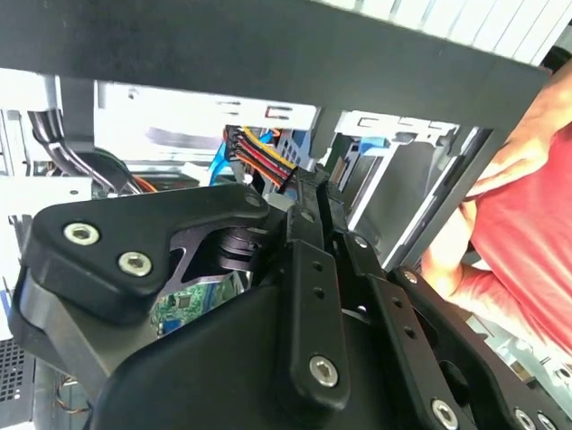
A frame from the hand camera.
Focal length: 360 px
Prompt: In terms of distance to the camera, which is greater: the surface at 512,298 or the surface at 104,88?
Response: the surface at 512,298

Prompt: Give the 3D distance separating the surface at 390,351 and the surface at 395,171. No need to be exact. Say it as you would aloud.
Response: twenty-two centimetres

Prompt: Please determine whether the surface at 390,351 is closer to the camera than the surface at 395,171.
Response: yes

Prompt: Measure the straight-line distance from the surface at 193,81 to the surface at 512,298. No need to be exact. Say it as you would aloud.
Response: seventy-seven centimetres

